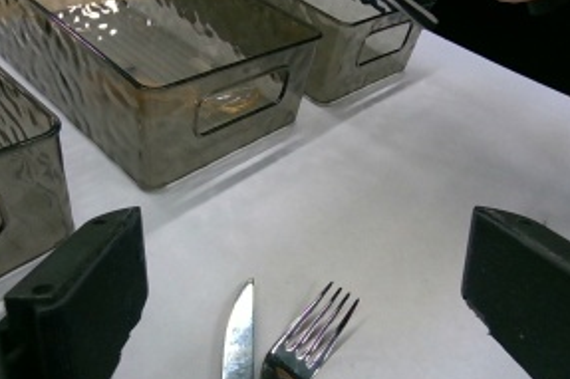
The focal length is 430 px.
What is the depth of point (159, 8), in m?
0.43
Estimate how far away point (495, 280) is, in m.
0.09
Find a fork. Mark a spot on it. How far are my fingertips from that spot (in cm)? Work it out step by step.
Where the fingertips would meet: at (308, 229), depth ≈ 11.4 cm
Fork: at (298, 354), depth ≈ 21.4 cm
Forward = object depth - fingertip depth = 21.4 - 11.4 = 10.0 cm
Right of the fingertips ≈ 0.4 cm
Down from the fingertips ≈ 6.9 cm
Straight-line distance = sqrt(forward^2 + right^2 + down^2) = sqrt(10.0^2 + 0.4^2 + 6.9^2) = 12.2 cm
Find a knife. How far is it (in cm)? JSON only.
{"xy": [239, 350], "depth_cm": 21.1}
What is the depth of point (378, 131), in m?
0.37
